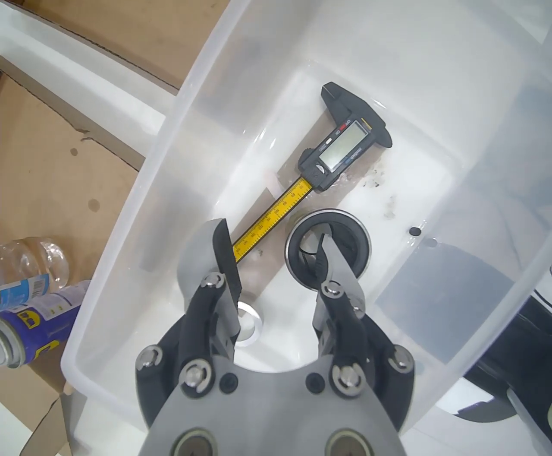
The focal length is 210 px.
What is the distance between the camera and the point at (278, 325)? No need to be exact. approx. 21 cm
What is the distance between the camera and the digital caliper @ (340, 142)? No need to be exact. approx. 16 cm
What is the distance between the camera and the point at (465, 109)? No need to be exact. approx. 17 cm
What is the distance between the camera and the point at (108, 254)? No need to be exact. approx. 10 cm
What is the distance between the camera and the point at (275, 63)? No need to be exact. approx. 16 cm
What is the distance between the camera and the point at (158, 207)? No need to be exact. approx. 12 cm
